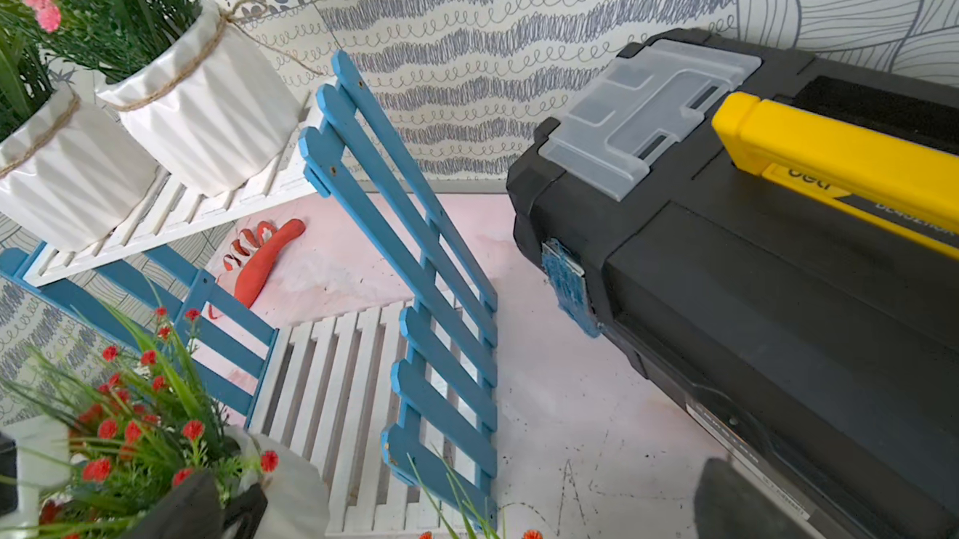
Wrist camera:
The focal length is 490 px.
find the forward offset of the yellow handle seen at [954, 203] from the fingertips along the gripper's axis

Roughly 0.096 metres

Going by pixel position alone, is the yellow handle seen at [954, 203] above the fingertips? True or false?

True

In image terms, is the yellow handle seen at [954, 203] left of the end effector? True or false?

False

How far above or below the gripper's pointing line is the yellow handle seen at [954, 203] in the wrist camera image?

0.013 metres up

